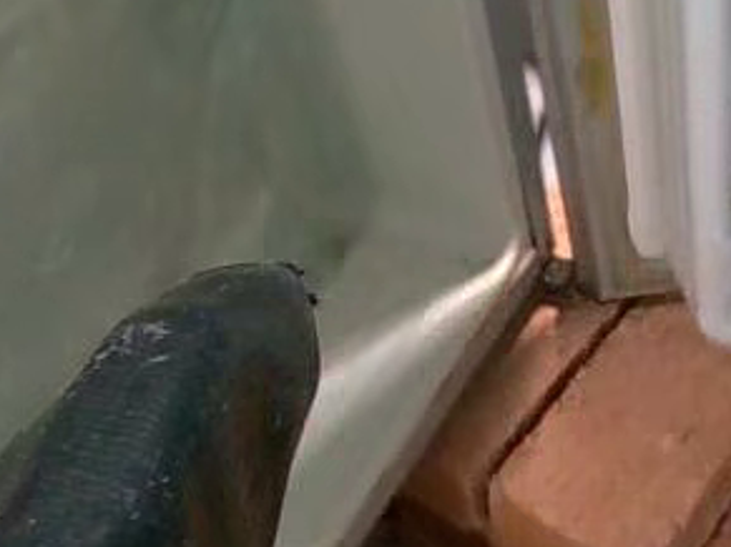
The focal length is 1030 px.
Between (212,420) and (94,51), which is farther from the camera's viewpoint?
(94,51)

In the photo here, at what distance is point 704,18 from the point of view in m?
0.285

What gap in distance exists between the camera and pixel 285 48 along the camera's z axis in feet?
1.535

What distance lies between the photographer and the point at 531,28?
0.420 meters

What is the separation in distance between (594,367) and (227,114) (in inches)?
8.64

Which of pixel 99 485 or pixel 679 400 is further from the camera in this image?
pixel 679 400

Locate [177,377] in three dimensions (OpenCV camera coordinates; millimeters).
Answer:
(-13, 7, 74)

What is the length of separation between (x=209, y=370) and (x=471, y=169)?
0.421m

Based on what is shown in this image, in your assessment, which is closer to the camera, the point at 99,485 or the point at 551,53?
the point at 99,485

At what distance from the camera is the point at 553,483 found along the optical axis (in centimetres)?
48.3

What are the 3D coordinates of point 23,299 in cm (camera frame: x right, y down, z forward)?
(-12.4, 0.9, 40.1)

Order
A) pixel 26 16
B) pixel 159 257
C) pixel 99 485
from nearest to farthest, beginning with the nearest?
pixel 99 485 < pixel 26 16 < pixel 159 257

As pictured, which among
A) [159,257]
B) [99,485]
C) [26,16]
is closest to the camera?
[99,485]

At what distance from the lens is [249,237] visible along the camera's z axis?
1.624 ft

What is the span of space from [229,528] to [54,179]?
1.102 ft

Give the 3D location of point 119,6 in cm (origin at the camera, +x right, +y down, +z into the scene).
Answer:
(-8.8, -9.7, 38.7)

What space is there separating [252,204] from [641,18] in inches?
8.64

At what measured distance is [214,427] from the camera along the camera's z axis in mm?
74

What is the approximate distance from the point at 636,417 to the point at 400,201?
16.0cm

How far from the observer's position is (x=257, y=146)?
0.479 meters

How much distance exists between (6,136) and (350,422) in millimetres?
186

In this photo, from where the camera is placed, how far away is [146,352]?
0.076m

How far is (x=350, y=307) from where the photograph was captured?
505 mm
